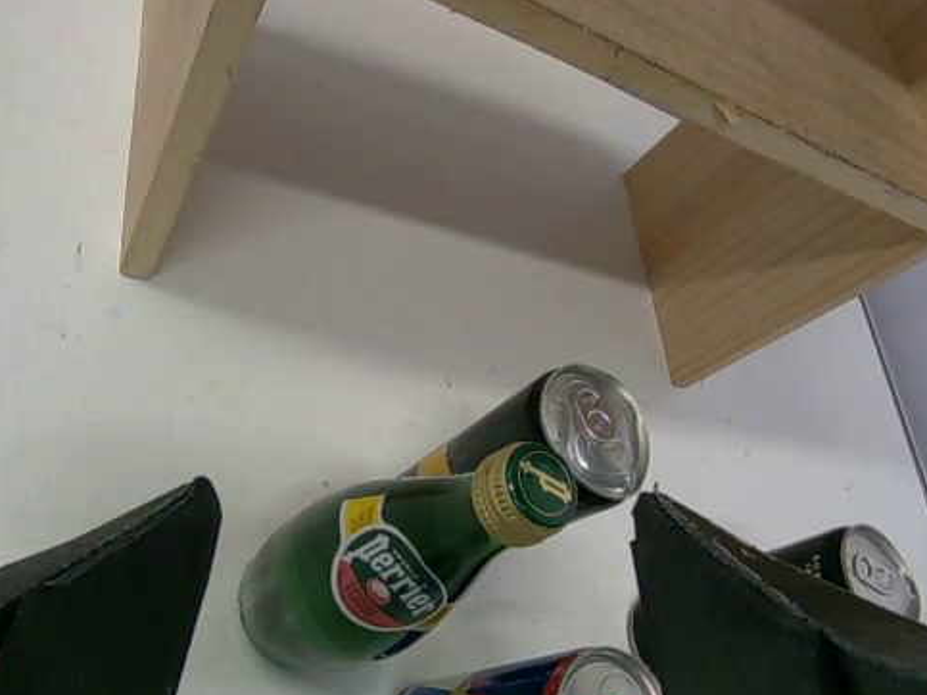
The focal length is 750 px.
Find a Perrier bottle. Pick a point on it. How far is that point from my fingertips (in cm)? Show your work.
Where the fingertips would meet: pixel (422, 505), depth ≈ 14.9 cm
Perrier bottle: pixel (375, 559), depth ≈ 24.6 cm
Ahead = object depth - fingertip depth = 24.6 - 14.9 = 9.7 cm
Right of the fingertips ≈ -1.9 cm
Down from the fingertips ≈ 2.9 cm
Distance = sqrt(ahead^2 + right^2 + down^2) = sqrt(9.7^2 + (-1.9)^2 + 2.9^2) = 10.3 cm
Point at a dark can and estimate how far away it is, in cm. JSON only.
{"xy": [853, 559], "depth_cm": 34.3}
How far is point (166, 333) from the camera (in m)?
0.367
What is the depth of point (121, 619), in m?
0.108
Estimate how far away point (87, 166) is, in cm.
37.8
